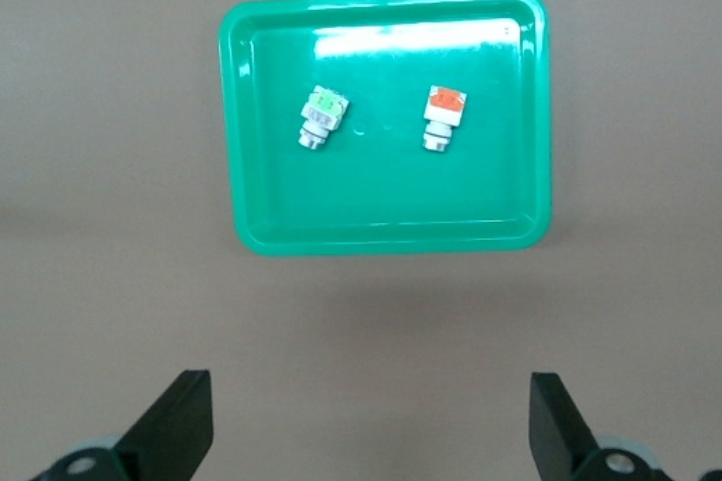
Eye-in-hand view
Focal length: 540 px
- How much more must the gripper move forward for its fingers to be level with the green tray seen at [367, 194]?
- Approx. 426 millimetres.
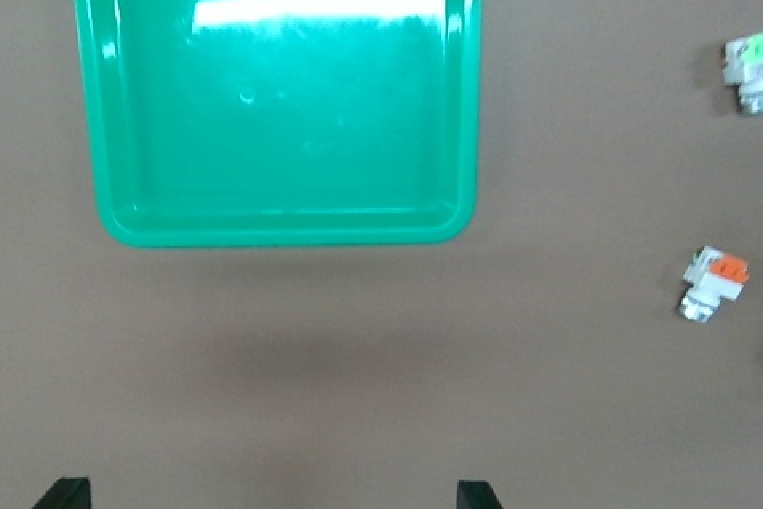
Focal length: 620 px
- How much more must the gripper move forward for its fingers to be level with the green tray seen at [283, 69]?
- Approx. 393 millimetres.
